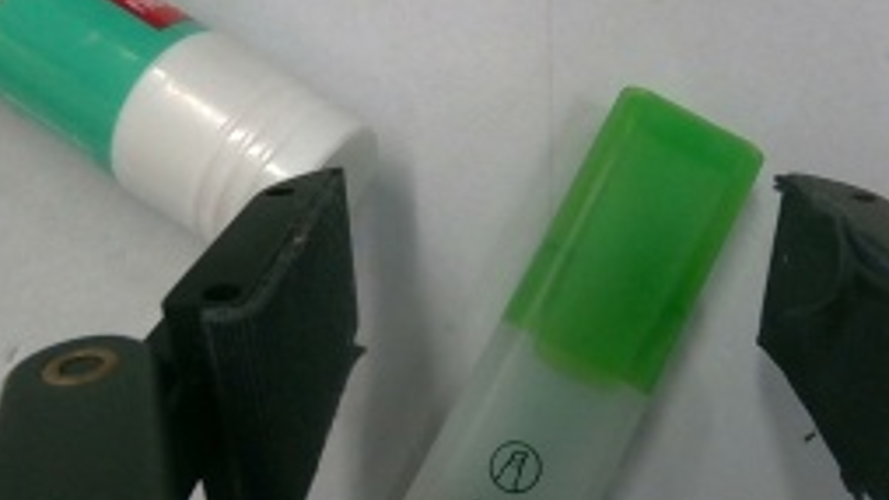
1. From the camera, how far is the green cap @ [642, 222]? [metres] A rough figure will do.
About 0.11 metres
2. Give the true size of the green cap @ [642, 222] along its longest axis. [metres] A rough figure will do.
About 0.04 metres
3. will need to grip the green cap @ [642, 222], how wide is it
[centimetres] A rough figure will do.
About 2 centimetres
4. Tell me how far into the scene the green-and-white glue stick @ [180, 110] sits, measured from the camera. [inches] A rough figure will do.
About 4 inches
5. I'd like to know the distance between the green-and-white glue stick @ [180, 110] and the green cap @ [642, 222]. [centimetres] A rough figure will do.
About 6 centimetres
